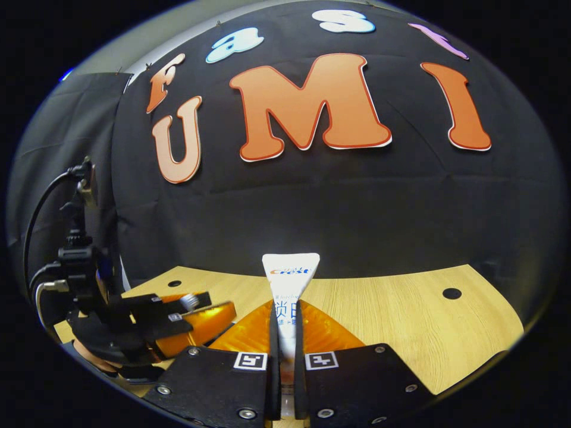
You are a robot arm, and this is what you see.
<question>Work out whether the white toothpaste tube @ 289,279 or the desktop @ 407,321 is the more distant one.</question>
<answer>The desktop.</answer>
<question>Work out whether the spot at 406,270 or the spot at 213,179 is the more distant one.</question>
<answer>The spot at 213,179.</answer>
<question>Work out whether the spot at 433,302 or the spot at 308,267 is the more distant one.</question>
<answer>The spot at 433,302.</answer>
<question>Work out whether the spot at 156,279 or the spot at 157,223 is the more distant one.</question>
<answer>The spot at 157,223.</answer>
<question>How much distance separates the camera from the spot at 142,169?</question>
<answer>~59 centimetres.</answer>
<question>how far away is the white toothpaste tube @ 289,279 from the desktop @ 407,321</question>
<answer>~30 centimetres.</answer>
